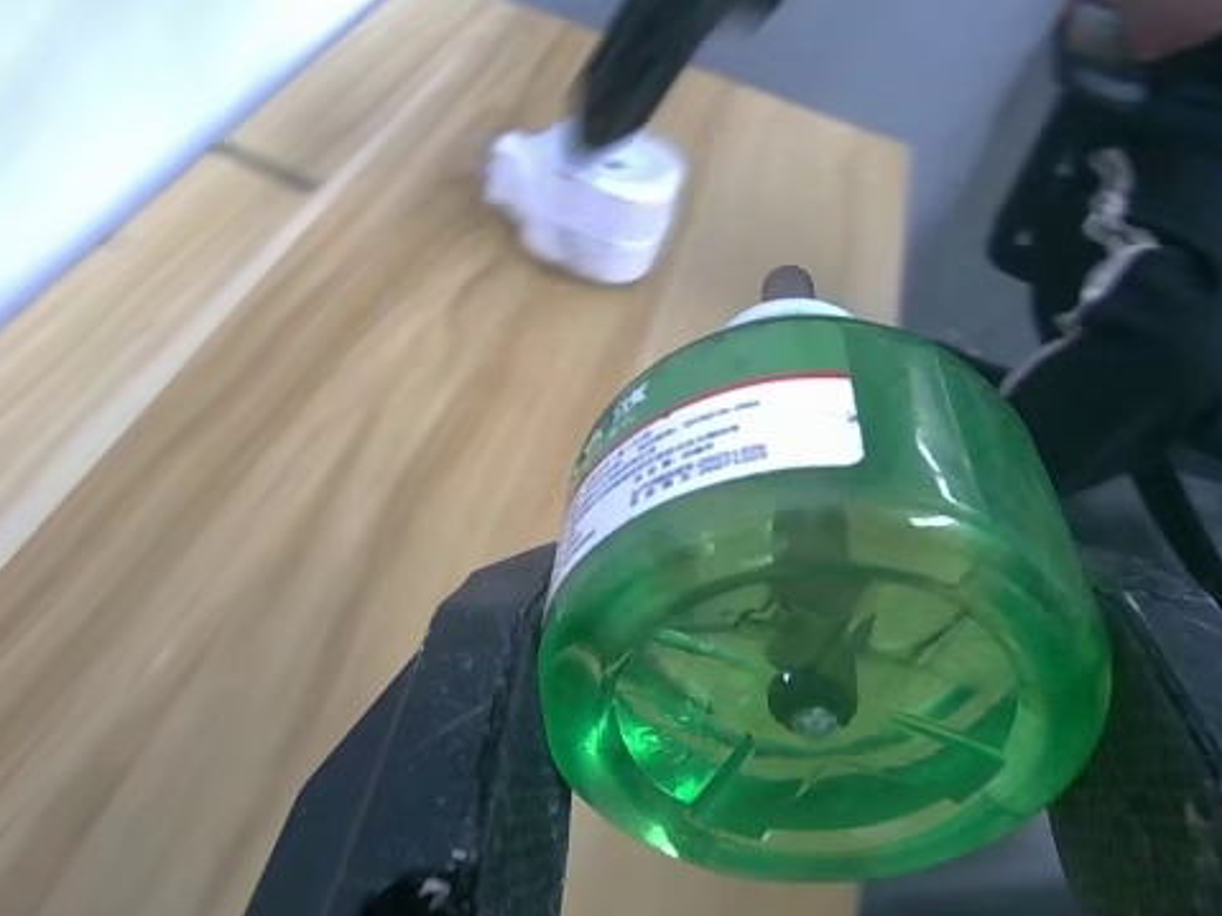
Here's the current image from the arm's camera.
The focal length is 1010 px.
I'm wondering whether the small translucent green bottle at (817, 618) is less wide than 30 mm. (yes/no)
No
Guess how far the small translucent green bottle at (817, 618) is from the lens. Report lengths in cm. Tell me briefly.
The camera sees the small translucent green bottle at (817, 618) at a depth of 7.2 cm.
